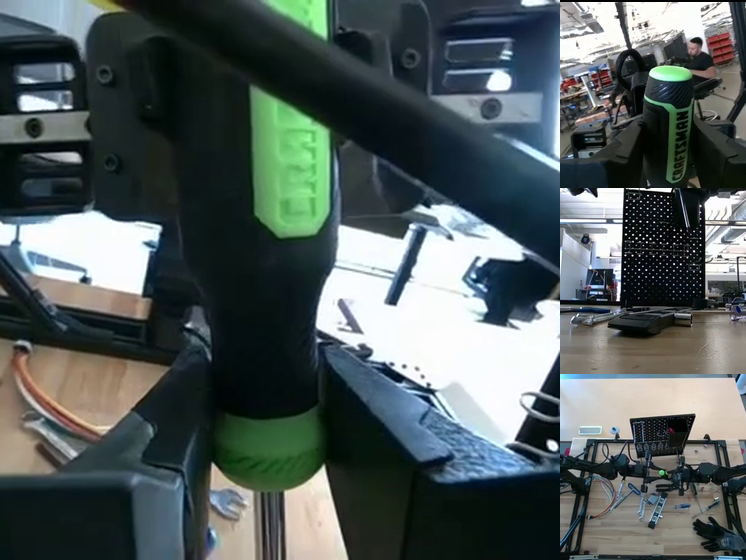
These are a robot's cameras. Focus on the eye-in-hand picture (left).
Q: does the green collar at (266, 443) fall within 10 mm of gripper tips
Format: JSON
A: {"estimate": false}
